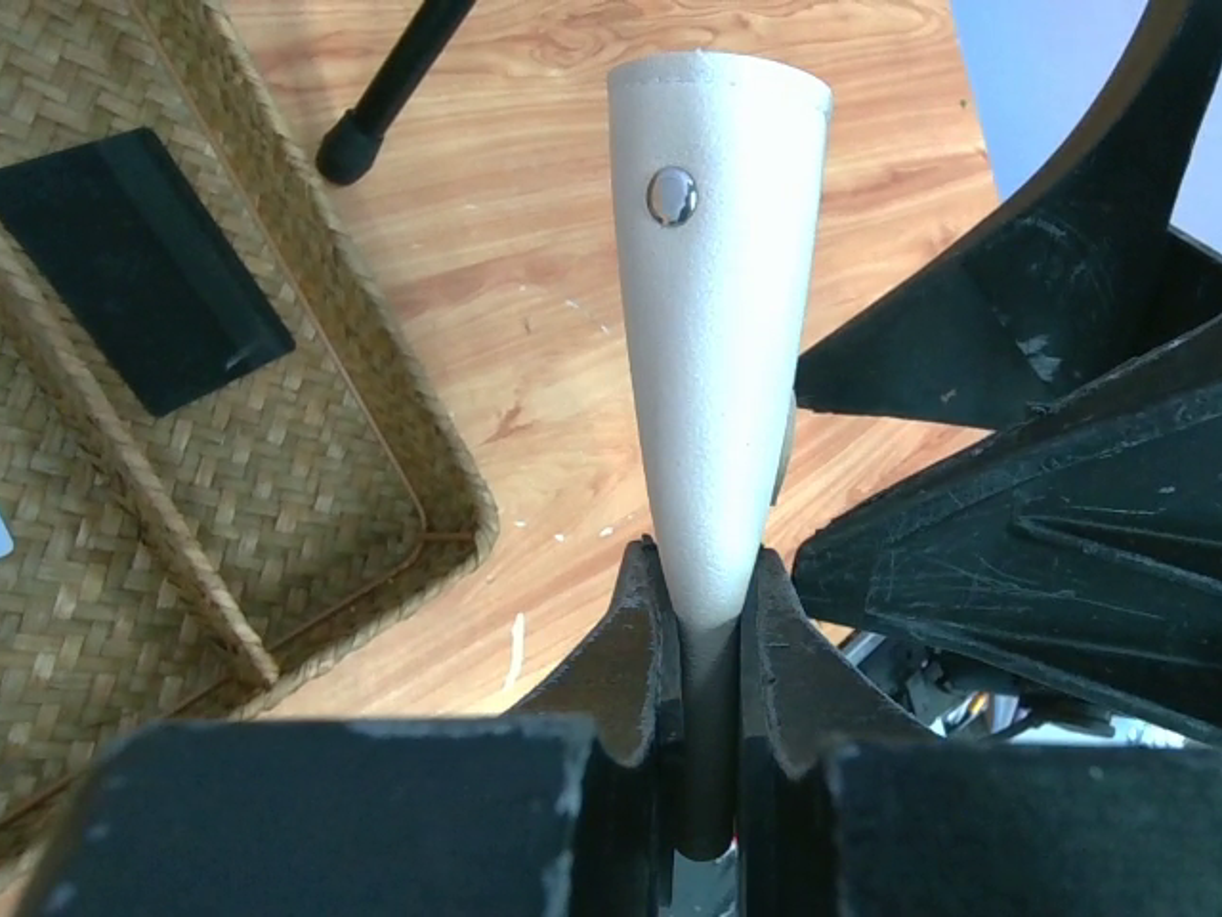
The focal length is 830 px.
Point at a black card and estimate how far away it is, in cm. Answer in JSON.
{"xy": [104, 214], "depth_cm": 26.7}
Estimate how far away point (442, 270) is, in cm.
34.9
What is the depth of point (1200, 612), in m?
0.12
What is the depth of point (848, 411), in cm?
20.0
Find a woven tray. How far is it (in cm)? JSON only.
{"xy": [239, 530], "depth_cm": 29.0}
